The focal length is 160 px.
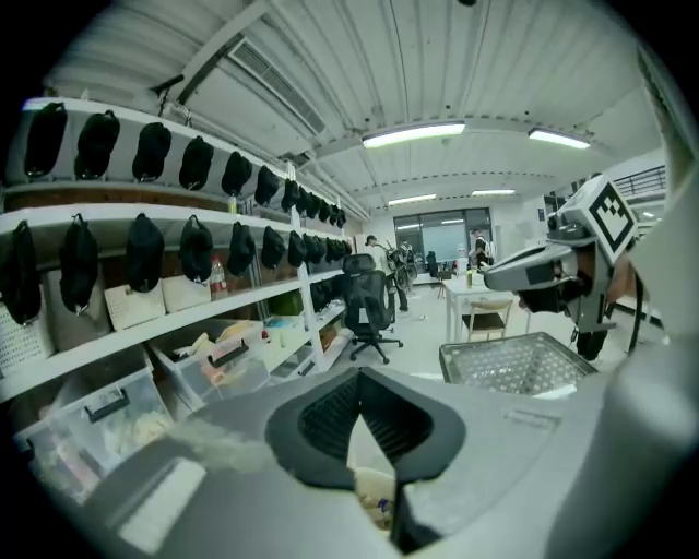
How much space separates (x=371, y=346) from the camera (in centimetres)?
201.3

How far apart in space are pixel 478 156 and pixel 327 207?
119.06 inches

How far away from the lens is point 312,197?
4.522 ft

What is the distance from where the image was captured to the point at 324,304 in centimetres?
145.7

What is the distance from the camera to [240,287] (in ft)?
4.422

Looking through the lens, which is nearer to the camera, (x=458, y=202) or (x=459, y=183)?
(x=459, y=183)

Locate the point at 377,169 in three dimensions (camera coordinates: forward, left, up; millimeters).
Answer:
(2785, -476, 2225)

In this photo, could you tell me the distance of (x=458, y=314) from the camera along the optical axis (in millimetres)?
1228

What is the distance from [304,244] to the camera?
118.4 centimetres

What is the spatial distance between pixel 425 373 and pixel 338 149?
2884 millimetres

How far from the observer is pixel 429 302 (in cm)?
332.4

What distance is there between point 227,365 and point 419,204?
17.077 ft

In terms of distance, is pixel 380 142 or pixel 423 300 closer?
pixel 380 142

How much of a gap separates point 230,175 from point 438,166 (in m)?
3.537

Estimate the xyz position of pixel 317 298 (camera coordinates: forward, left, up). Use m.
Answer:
(1.347, 0.296, -0.120)

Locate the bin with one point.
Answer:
[376,487]

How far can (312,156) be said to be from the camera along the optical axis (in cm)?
178.1

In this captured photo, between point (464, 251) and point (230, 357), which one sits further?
point (464, 251)
